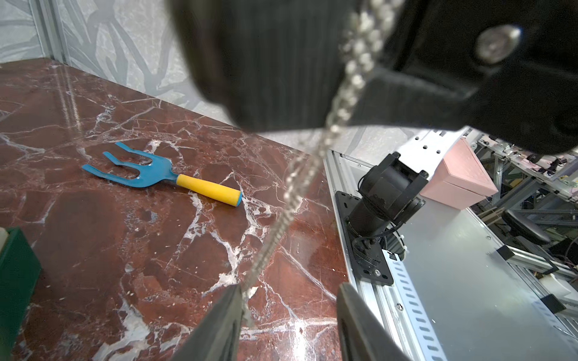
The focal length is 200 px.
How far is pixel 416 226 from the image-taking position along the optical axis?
50.1cm

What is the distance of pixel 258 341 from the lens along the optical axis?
0.710ft

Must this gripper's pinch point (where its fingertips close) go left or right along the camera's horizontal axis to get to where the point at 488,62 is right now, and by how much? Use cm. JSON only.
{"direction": "right", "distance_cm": 4.7}

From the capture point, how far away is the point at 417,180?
0.968 feet

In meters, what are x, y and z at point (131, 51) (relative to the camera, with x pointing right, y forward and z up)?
(-0.406, 0.522, 0.310)

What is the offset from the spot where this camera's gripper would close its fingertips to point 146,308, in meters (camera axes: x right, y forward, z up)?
(-0.143, 0.108, -0.071)

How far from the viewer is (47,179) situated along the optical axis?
0.26 m

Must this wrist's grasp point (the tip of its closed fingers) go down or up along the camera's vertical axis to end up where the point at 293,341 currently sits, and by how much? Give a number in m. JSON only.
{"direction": "down", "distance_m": 0.121}

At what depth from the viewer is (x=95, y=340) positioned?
17.5 centimetres

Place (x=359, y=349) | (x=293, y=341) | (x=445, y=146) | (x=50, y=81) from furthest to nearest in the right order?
1. (x=50, y=81)
2. (x=445, y=146)
3. (x=293, y=341)
4. (x=359, y=349)

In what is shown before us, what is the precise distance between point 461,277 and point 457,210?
1.122 ft

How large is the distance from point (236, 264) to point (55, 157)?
0.982ft

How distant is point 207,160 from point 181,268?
21.6 cm

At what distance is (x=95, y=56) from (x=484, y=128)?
787 mm

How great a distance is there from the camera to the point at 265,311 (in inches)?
9.48

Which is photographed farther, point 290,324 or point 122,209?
point 122,209

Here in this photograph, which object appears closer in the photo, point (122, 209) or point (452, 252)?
point (122, 209)

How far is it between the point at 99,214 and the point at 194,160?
16.8 centimetres

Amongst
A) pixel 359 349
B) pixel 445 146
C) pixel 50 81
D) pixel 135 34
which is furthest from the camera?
pixel 135 34

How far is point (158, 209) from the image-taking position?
0.29 meters

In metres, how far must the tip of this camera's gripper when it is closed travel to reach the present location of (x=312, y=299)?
0.21

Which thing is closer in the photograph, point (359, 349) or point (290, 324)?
point (359, 349)

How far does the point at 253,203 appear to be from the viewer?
36.7 centimetres

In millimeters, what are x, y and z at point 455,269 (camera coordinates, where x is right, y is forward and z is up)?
(357, 431, -181)

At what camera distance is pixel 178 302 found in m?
0.22

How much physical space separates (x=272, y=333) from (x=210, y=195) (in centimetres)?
20.2

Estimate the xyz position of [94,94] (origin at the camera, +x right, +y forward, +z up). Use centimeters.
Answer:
(-41.4, 43.1, 16.9)
